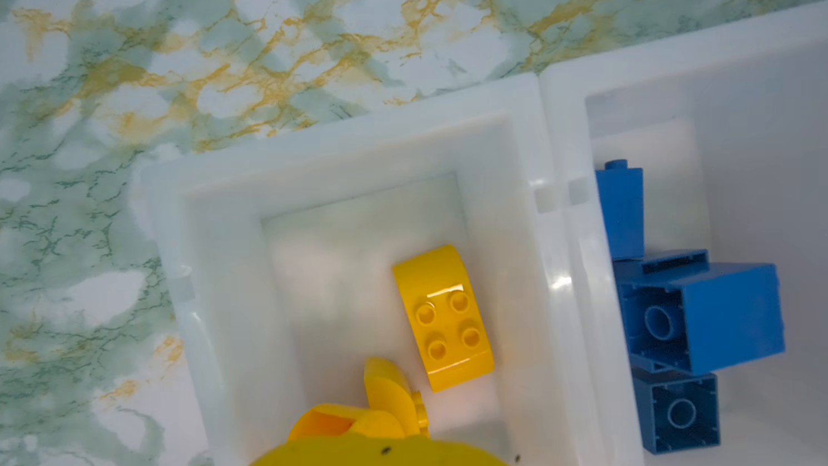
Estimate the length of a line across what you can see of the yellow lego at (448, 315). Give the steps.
True span ≈ 3.2 cm
Edges: (411, 328), (478, 306)
Apparent span = √((478 − 411)² + (328 − 306)²) = 71 px
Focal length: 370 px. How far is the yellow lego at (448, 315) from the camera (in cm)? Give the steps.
Depth = focal length × true span ÷ apparent span = 370 × 3.2 ÷ 71 = 16.7 cm
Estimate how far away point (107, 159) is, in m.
0.19
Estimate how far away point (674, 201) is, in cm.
18.4
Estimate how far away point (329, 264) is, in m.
0.19
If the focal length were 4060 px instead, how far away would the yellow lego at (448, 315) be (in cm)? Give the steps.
Depth = focal length × true span ÷ apparent span = 4060 × 3.2 ÷ 71 = 183.0 cm
